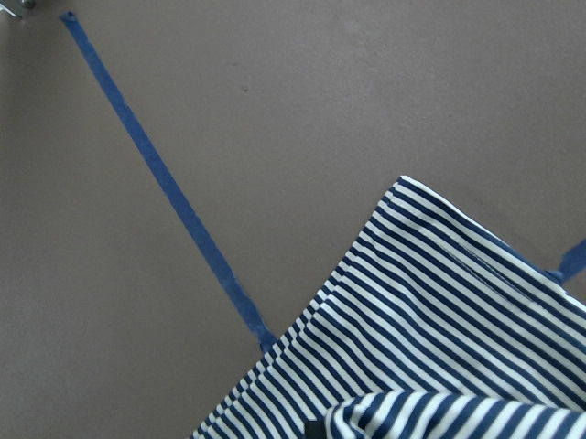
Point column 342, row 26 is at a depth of two hundred fifty-five millimetres.
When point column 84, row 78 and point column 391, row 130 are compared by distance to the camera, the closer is point column 391, row 130.
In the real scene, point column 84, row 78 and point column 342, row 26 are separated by one hundred eighty-nine millimetres, point to point.
